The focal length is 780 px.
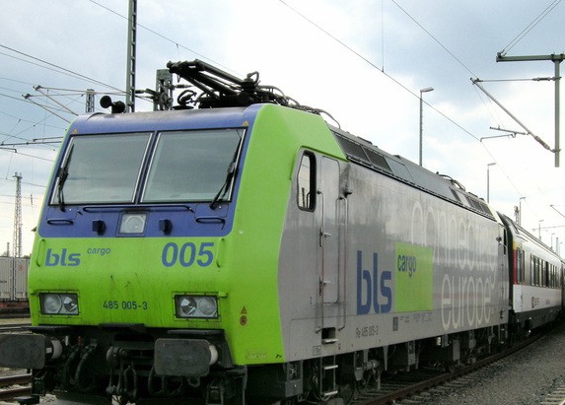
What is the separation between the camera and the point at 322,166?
27.6 feet

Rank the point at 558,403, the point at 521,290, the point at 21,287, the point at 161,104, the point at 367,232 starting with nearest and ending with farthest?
the point at 367,232, the point at 558,403, the point at 161,104, the point at 521,290, the point at 21,287

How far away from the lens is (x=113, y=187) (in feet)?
25.8

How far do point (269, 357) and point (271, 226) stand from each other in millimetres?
1218

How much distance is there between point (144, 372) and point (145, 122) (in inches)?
102

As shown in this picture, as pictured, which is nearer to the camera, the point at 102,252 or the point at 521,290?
the point at 102,252

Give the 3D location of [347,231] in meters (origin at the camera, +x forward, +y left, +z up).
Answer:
(9.04, -0.75, -0.33)

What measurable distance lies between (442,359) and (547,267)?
18.4 m

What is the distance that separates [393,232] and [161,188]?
13.5 ft

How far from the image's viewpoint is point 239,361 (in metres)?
6.90

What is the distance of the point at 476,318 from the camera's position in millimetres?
16061

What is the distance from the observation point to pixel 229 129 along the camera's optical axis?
7.67 metres

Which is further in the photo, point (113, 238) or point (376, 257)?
point (376, 257)

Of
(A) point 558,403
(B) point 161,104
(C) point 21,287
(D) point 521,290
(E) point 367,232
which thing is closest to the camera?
(E) point 367,232

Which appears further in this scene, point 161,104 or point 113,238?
point 161,104

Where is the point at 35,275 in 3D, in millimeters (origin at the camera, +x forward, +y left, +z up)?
(7672, 2387, -708)

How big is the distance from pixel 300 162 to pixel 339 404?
323 centimetres

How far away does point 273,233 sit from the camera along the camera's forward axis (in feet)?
24.2

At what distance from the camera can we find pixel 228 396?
22.7 feet

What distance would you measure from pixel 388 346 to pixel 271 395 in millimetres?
3670

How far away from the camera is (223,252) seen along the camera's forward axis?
693cm

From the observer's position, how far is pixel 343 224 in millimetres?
8924

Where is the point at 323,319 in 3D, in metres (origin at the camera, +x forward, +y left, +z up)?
(8.29, -0.44, -1.25)
